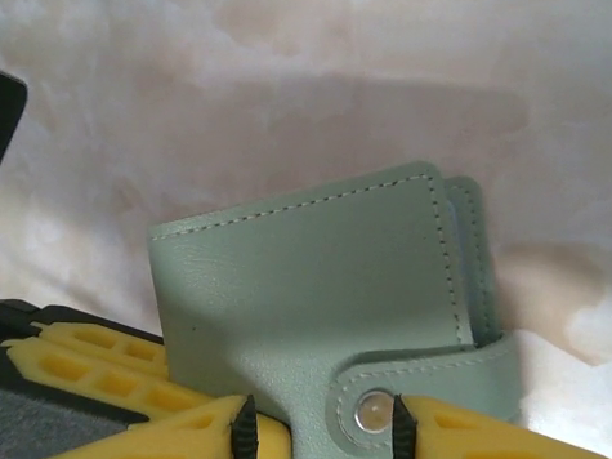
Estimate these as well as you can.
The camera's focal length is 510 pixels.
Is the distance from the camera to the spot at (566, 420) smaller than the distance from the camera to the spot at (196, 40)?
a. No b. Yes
b. Yes
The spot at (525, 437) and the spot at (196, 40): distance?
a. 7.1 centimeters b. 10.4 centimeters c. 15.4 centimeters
c. 15.4 centimeters
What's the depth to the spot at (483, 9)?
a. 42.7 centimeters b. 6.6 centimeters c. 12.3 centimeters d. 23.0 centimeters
c. 12.3 centimeters
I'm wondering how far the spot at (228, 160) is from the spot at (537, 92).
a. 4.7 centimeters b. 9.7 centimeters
b. 9.7 centimeters
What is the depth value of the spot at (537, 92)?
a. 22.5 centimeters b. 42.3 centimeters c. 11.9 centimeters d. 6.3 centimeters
c. 11.9 centimeters
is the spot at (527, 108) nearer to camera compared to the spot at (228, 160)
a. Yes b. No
a. Yes
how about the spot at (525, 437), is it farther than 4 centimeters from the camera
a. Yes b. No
a. Yes
